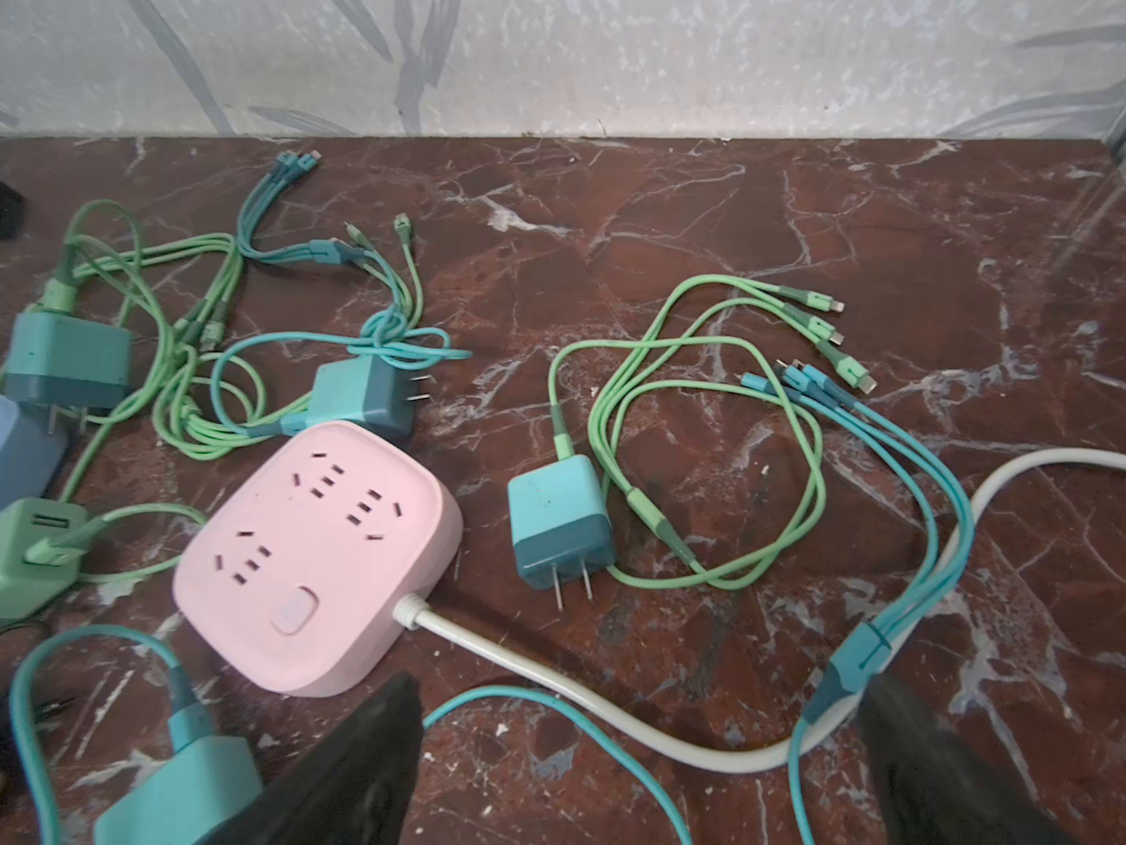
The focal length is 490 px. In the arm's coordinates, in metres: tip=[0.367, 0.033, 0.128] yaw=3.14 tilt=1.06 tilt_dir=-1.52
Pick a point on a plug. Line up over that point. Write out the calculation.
Plug: pixel (558, 515)
Spot straight below the gripper: (654, 729)
Gap right in the image ≈ -0.038 m
Gap up in the image ≈ 0.073 m
Image right, in the arm's axes = (cos(yaw), sin(yaw)) = (cos(3.14), sin(3.14)) = (-1.000, 0.002)
Image up, in the arm's axes = (-sin(yaw), cos(yaw)) = (-0.002, -1.000)
Move = gap right · image right + gap up · image up = -0.038 · (-1.000, 0.002) + 0.073 · (-0.002, -1.000) = (0.038, -0.073) m
New position = tip + move = (0.367, 0.033) + (0.038, -0.073) = (0.405, -0.040) m
Length of the move = √(0.038² + (-0.073)²) = 0.082 m
Lined up already (within 0.02 m)? 0.082 ≥ 0.02, so no
